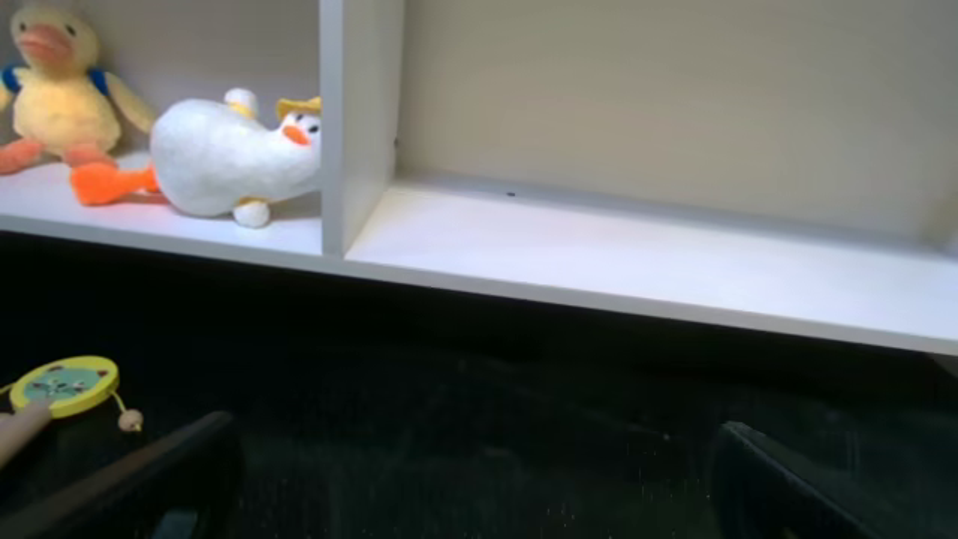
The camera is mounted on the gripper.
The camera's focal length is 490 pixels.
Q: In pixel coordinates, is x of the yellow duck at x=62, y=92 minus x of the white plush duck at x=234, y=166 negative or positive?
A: negative
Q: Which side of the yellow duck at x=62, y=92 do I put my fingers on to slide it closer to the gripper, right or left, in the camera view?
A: left
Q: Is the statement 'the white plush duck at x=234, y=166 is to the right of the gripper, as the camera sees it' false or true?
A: false
